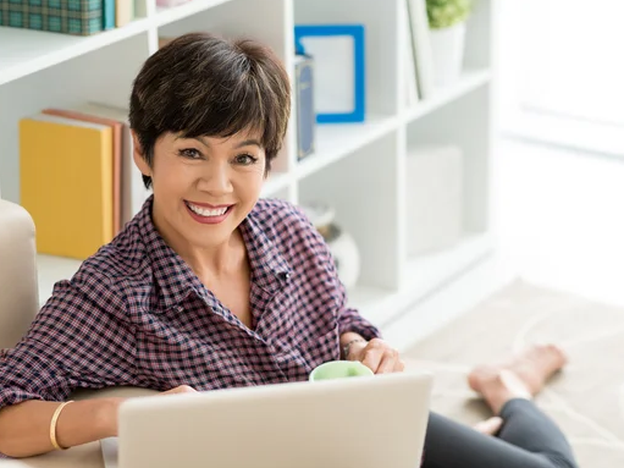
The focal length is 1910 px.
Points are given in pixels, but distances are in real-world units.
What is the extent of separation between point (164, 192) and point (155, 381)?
28 centimetres

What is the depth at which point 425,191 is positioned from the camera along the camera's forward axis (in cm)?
550

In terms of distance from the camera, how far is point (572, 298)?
17.6 feet

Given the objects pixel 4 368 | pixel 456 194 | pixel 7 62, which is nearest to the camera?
pixel 4 368

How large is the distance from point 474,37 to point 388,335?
1004mm

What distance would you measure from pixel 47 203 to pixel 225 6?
719 millimetres

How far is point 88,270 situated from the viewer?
2.79 meters

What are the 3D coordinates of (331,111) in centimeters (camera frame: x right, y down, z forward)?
(5, -31, 490)

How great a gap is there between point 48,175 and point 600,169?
3413 mm

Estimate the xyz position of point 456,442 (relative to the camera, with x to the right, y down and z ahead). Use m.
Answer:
(0.27, 0.39, 3.55)

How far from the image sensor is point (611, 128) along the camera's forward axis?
717cm

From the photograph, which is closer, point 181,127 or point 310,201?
point 181,127

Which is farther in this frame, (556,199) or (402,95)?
(556,199)

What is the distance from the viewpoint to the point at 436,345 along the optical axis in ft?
16.4

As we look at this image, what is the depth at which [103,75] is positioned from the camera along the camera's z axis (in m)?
3.80

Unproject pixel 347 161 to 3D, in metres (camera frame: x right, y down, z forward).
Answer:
(0.09, -0.19, 5.12)

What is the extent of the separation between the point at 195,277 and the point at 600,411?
1823 millimetres

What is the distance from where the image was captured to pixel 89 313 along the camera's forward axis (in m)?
2.76

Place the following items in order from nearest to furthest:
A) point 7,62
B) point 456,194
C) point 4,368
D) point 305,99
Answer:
point 4,368 → point 7,62 → point 305,99 → point 456,194

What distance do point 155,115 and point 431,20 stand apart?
2407 millimetres

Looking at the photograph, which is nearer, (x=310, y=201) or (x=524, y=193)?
(x=310, y=201)

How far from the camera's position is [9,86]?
385cm

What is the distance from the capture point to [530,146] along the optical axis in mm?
7149
